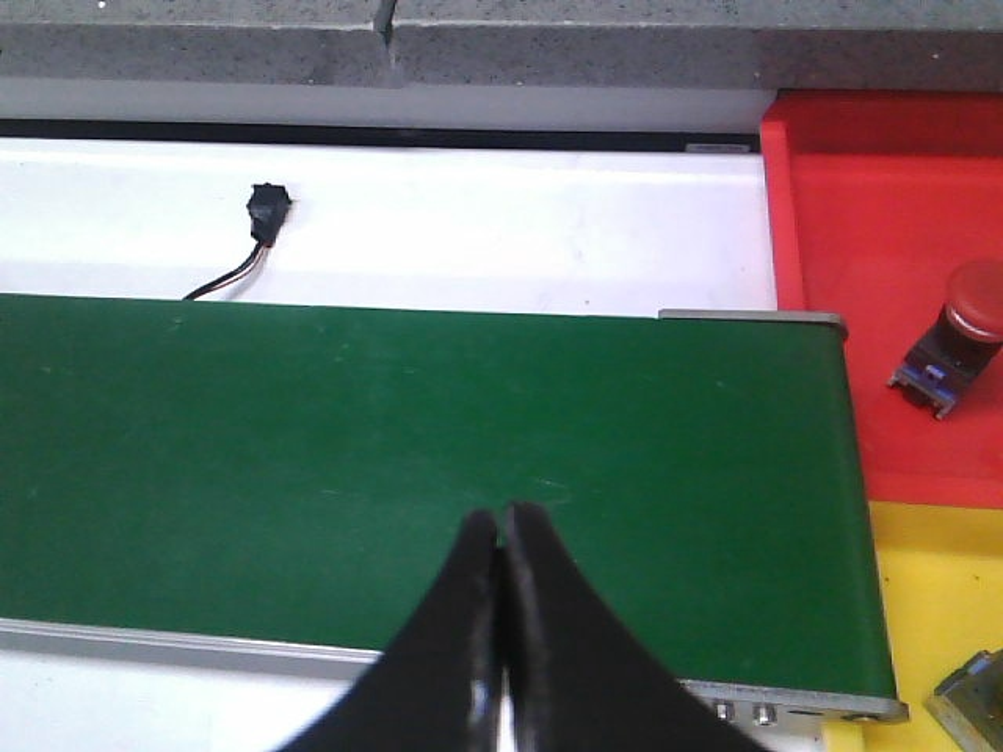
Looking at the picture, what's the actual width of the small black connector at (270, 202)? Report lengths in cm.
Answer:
About 2.3 cm
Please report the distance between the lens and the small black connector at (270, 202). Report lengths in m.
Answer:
About 0.467 m
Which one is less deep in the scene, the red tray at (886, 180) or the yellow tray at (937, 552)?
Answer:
The yellow tray
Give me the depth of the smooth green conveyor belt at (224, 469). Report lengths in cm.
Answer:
About 31.6 cm
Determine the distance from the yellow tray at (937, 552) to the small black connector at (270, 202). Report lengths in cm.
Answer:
About 39.5 cm
